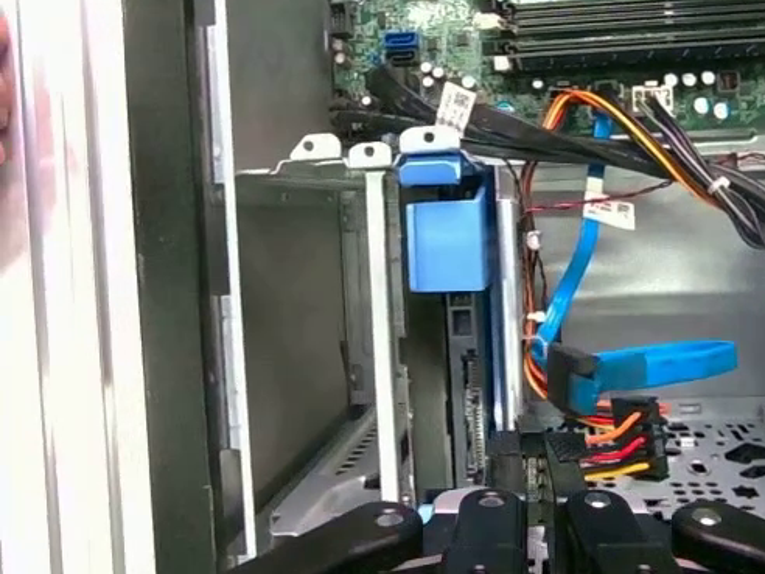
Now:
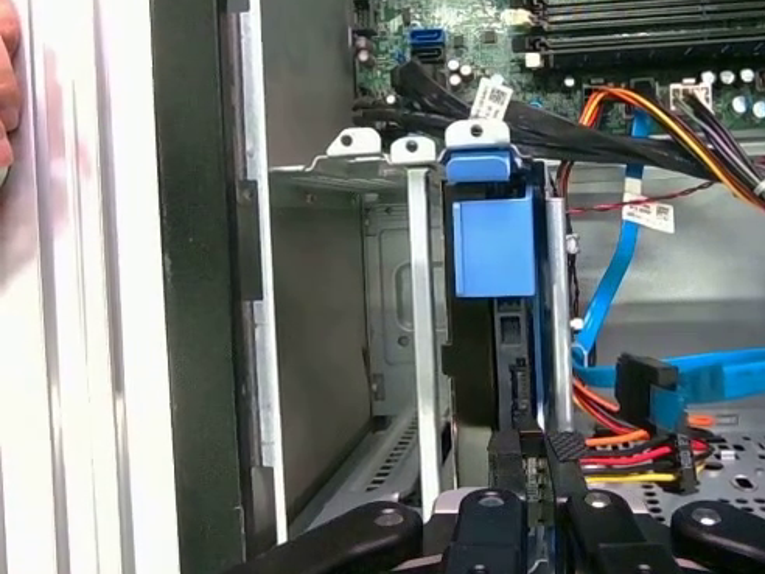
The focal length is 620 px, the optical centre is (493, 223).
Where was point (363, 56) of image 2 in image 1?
[339, 59]
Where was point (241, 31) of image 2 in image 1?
[208, 44]
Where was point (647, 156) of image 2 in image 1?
[605, 156]
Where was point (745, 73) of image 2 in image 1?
[706, 76]
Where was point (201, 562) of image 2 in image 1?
[173, 537]
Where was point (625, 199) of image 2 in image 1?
[587, 198]
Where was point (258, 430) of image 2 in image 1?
[226, 414]
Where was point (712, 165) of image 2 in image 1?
[668, 165]
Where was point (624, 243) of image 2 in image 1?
[584, 240]
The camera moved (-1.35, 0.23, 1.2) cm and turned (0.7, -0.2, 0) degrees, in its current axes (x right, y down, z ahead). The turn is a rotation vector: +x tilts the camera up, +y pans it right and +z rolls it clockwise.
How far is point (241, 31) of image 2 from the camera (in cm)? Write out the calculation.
Same point in image 1: (208, 44)
Lens distortion: small
Corrected for the turn = (208, 44) rotated by (-0.7, 0.2, 0) degrees = (212, 52)
Parallax in x = 212 - 241 = -29 px
Pixels from centre = 212 - 493 = -281 px
Depth = (focal length · move right - pixels from centre · move ahead) / parallax = (620 · (-1.35) - (-281) · 1.2) / (-29) = (-837 - (-337.2)) / (-29) = -499.8 / (-29) = 17.2 cm
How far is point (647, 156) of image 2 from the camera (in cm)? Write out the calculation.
Same point in image 1: (605, 156)
Lens distortion: small
Corrected for the turn = (605, 156) rotated by (-0.7, 0.2, 0) degrees = (607, 164)
Parallax in x = 607 - 647 = -40 px
Pixels from centre = 607 - 493 = 114 px
Depth = (focal length · move right - pixels from centre · move ahead) / parallax = (620 · (-1.35) - 114 · 1.2) / (-40) = (-837 - 136.8) / (-40) = -973.8 / (-40) = 24.3 cm
